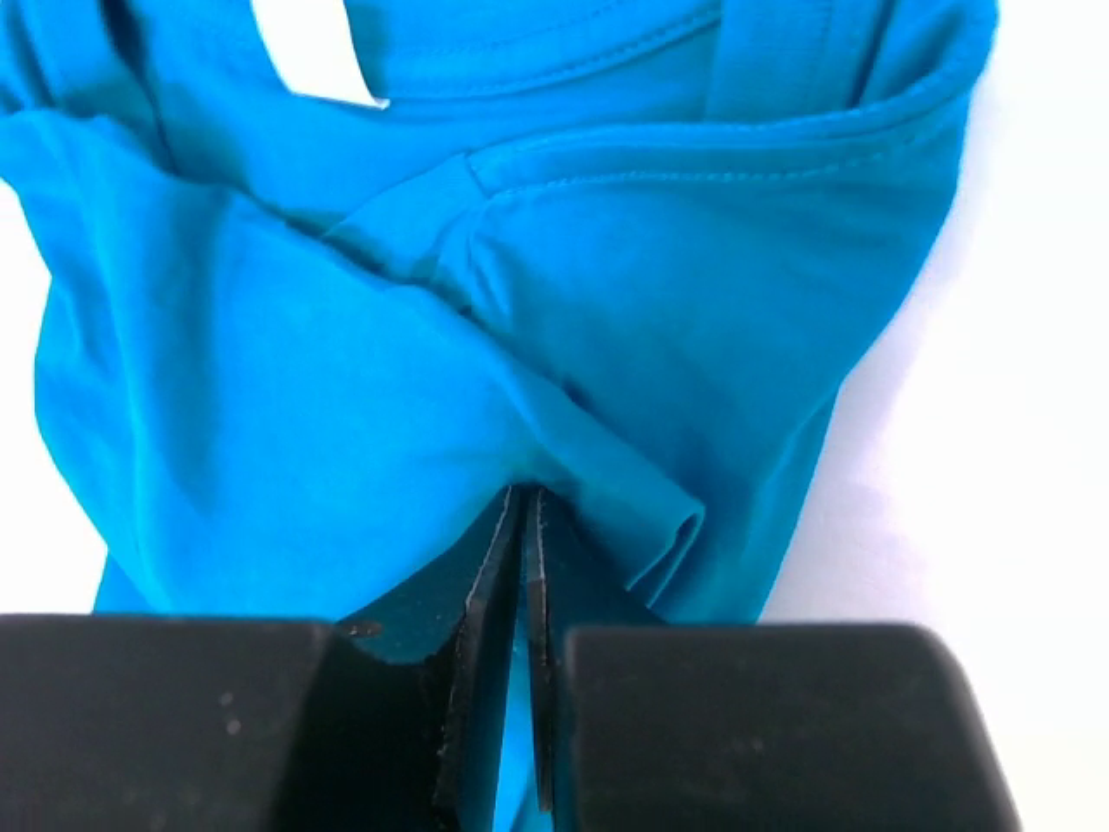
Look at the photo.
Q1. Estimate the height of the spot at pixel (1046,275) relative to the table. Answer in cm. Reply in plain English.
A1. It's 0.0 cm up.

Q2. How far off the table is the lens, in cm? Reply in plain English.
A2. It's 12.8 cm up.

